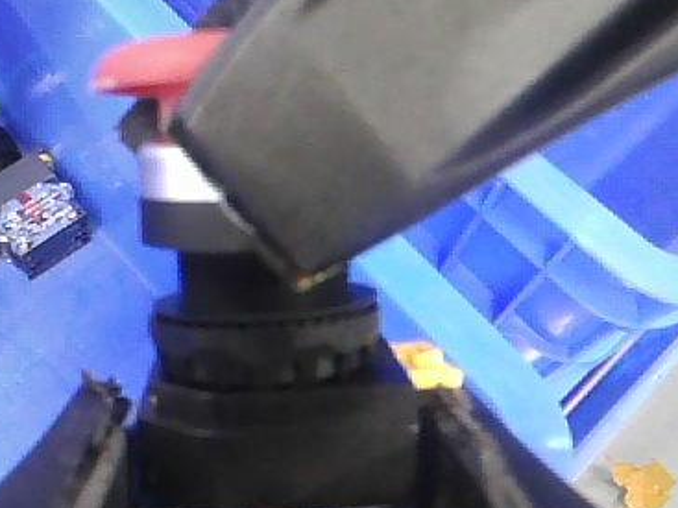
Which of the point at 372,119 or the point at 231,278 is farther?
the point at 231,278

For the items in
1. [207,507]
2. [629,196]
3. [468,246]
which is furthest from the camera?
[629,196]

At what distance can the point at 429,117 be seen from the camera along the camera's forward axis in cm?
8.1

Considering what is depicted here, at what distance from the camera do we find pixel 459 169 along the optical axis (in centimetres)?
8.3

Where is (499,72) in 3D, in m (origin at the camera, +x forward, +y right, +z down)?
(0.082, 0.014, -0.016)

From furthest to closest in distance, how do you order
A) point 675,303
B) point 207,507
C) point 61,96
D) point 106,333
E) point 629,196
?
point 629,196 > point 106,333 > point 61,96 > point 675,303 > point 207,507

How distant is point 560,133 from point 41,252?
0.326 m

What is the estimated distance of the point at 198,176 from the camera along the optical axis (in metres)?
0.098

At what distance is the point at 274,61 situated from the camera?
8.1cm

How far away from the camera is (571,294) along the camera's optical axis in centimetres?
28.8

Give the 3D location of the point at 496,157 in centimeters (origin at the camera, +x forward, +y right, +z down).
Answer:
(8.4, 1.4, -0.9)

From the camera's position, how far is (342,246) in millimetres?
86

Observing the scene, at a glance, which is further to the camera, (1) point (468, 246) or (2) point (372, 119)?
(1) point (468, 246)

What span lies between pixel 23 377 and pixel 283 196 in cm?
31.7

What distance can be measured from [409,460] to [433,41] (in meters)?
0.050

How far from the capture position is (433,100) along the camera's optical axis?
0.267 ft

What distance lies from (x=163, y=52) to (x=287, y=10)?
0.021 meters

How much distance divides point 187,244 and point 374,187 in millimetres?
28

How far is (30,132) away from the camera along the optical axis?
1.277 ft

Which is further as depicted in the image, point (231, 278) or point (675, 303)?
point (675, 303)

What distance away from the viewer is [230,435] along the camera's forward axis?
10.1cm

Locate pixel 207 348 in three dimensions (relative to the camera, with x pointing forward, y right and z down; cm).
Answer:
(10.4, -1.5, 1.1)
